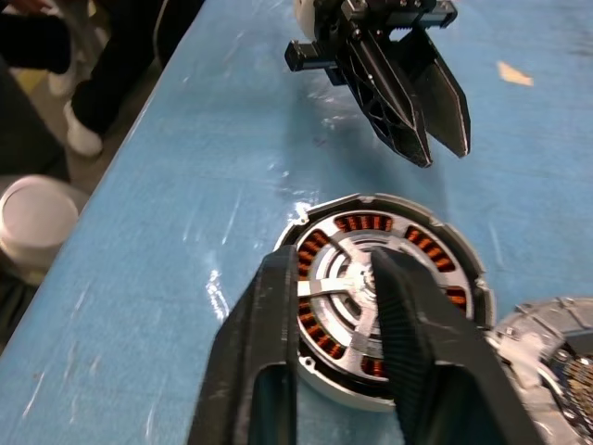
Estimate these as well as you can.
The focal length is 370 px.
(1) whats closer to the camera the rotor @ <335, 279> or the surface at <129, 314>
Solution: The rotor @ <335, 279>
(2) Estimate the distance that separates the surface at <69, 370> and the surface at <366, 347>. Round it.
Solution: 13 centimetres
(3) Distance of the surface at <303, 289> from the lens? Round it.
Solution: 15 centimetres
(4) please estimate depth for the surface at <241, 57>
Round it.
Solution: 30 centimetres
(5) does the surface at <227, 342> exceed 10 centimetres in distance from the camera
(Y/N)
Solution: N
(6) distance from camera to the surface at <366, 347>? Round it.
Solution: 14 centimetres
